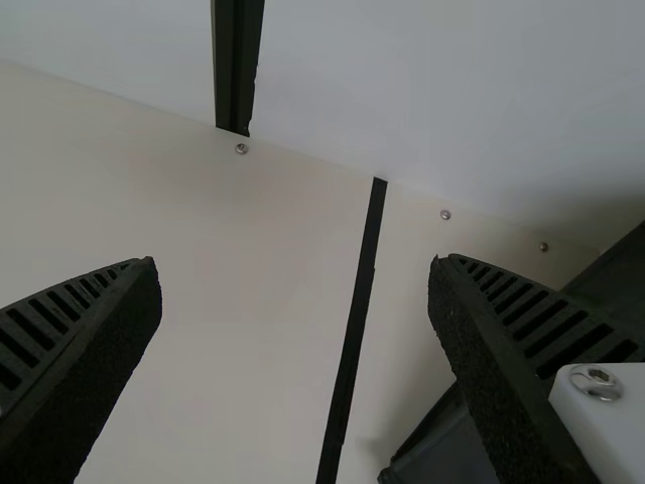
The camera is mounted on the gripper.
The camera sees the spot at (407, 69) at a depth of 332 millimetres.
The camera depth at the spot at (110, 49) is 384 millimetres.
The spot at (318, 389) lies at roughly 380 millimetres from the camera.
